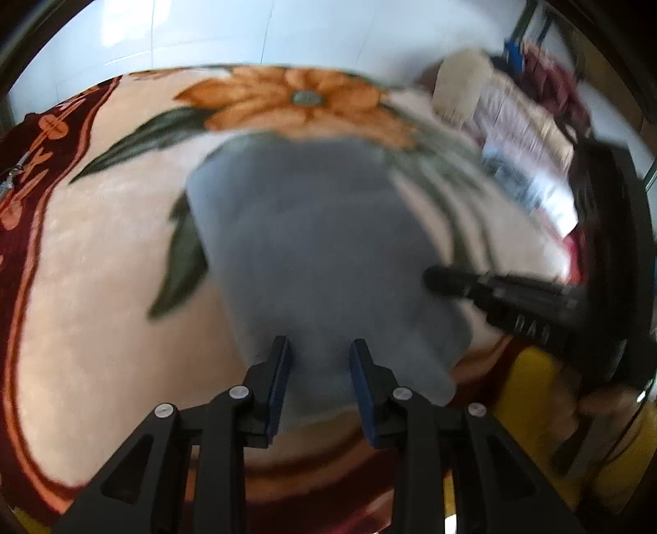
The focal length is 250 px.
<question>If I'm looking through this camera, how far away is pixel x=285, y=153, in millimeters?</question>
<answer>Approximately 180 mm.</answer>
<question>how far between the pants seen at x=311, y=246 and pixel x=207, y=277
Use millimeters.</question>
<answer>Approximately 77 mm.</answer>
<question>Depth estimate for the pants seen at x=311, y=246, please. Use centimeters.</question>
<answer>Approximately 15.1 cm.</answer>
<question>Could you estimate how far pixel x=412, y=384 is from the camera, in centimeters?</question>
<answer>Approximately 12.8 cm.</answer>
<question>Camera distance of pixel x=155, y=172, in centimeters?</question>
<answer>Approximately 21.0 cm.</answer>
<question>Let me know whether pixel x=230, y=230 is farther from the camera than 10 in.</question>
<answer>No.</answer>
